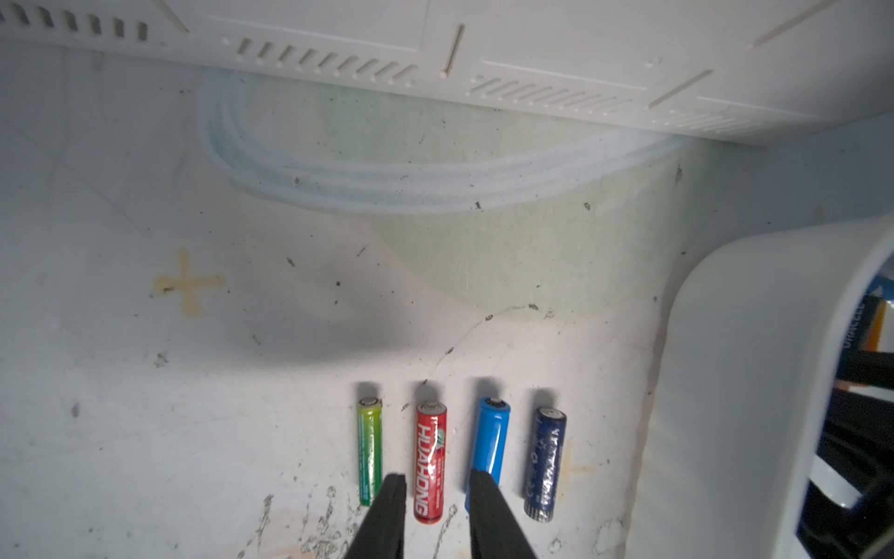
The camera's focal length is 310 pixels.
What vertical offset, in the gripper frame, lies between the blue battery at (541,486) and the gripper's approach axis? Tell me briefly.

49 mm down in the tool frame.

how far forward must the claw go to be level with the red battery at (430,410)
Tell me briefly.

The red battery at (430,410) is 35 mm ahead.

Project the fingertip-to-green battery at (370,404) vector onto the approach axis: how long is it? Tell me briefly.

36 mm ahead.

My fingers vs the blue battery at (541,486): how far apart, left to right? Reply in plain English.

Roughly 47 mm to the right for the blue battery at (541,486).

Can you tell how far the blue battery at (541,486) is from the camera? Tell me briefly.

About 143 mm.

